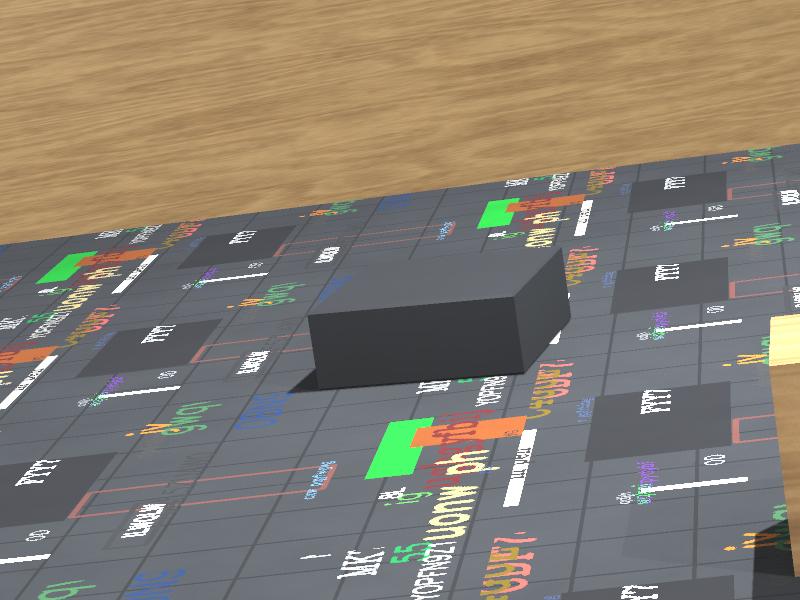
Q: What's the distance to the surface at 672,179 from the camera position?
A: approx. 46.1 inches
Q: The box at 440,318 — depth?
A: approx. 34.0 inches
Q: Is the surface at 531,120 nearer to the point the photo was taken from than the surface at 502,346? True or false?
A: false
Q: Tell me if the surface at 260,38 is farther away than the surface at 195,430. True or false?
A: true
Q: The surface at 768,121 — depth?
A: approx. 129.5 inches
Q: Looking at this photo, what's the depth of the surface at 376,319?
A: approx. 34.2 inches
